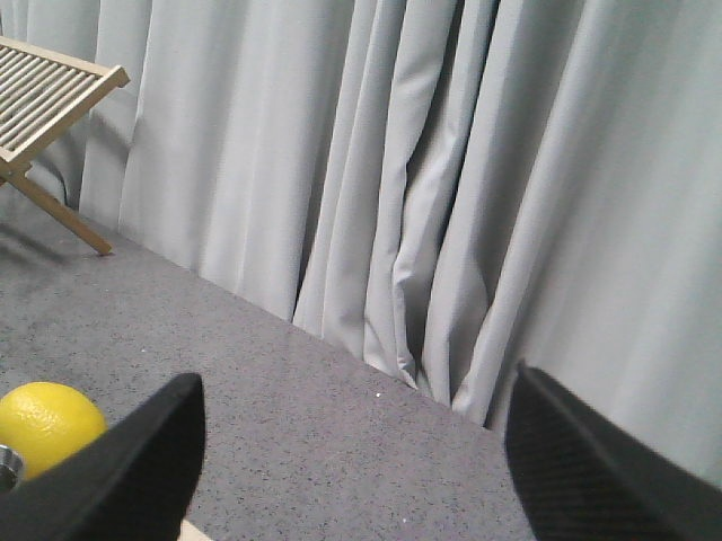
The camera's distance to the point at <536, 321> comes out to 60.0 cm.
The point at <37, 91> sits 78.2 cm from the camera.
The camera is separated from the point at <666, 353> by 51.1 cm.
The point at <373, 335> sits 69.6 cm from the camera.
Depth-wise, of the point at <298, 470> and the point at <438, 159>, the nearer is the point at <298, 470>.
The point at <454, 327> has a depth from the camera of 61.3 cm.
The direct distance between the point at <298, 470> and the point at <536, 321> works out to 29.3 cm.
